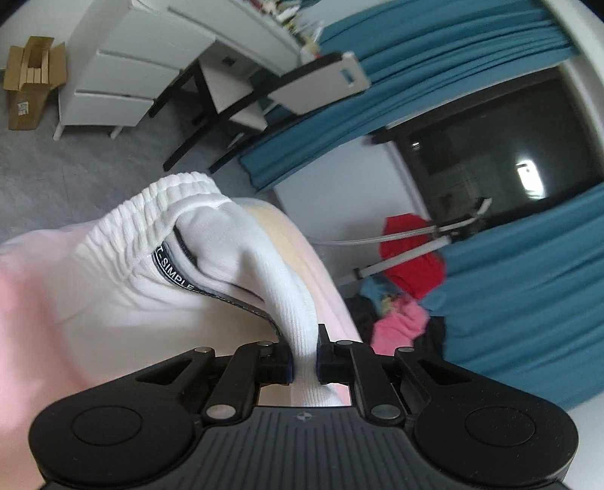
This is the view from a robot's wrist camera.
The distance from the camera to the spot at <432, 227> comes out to 117 cm.
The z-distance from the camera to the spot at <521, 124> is 127 cm.
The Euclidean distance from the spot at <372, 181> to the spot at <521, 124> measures 115 cm.
